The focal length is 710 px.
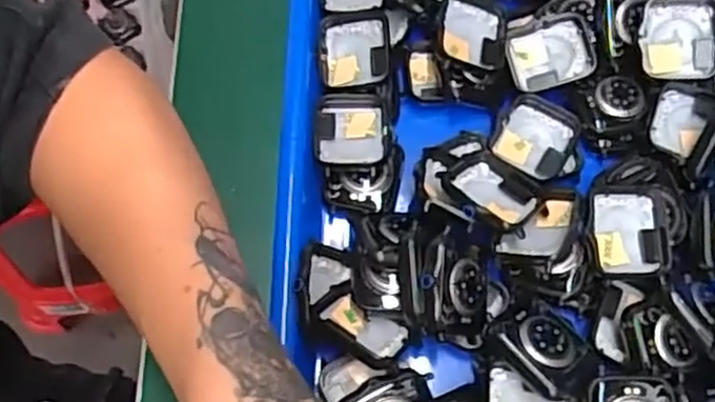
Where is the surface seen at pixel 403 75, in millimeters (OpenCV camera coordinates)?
(25, -68, 385)

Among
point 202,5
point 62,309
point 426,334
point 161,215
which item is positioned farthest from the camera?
point 62,309

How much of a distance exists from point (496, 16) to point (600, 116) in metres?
0.075

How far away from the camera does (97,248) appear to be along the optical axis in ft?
1.000

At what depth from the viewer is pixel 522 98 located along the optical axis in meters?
0.362

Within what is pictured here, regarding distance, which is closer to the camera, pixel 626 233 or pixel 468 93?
pixel 626 233

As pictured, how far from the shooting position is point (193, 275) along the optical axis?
0.260 metres

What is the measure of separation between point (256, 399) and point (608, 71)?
0.250 meters

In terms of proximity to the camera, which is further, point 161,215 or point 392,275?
point 392,275

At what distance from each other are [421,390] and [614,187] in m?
0.128

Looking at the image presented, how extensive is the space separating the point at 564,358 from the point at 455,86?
0.146 metres

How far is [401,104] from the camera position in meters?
0.379

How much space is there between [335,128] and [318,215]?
0.149ft

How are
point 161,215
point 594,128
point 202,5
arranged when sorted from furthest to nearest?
point 202,5, point 594,128, point 161,215

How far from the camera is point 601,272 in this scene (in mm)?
321

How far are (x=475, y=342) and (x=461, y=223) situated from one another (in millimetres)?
53

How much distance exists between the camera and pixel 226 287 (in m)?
0.255

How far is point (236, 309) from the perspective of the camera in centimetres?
25.1

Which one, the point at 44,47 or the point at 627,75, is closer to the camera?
the point at 44,47

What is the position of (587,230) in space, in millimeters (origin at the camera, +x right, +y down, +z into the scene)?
(102, 13, 315)

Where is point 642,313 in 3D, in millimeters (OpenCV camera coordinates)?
(124, 49, 308)

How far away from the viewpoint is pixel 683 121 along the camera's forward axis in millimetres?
354

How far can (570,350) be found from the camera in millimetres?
303
